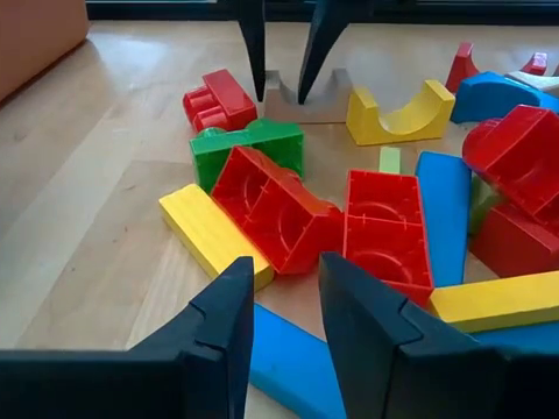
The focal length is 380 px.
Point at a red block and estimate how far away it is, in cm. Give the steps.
Pixel: (218, 105)
Edge pixels: (193, 127), (241, 87)
Span in the image = sqrt((241 - 193)^2 + (127 - 87)^2) = 62 px
Real span ≈ 4.2 cm
Depth = focal length * real span / span in the image = 380 * 4.2 / 62 = 25.7 cm
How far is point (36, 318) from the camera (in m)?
0.169
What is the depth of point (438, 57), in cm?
35.3
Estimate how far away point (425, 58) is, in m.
0.352
